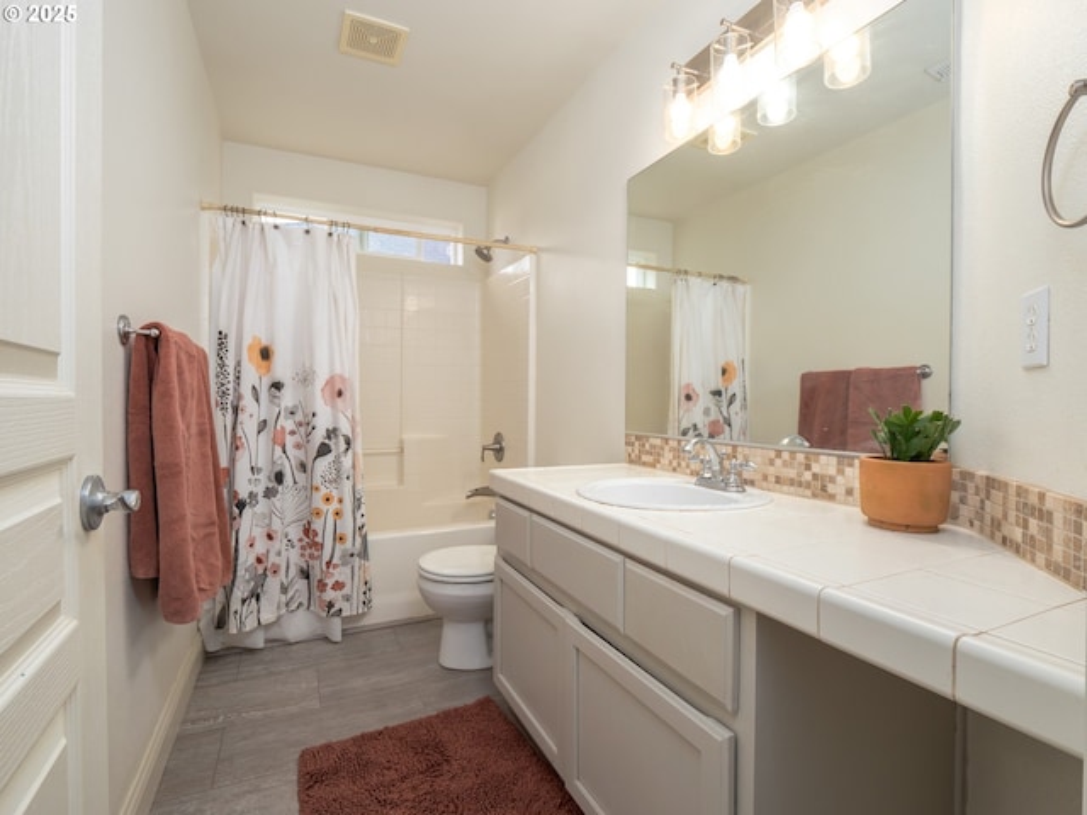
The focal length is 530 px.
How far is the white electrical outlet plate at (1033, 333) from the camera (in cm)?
88.5
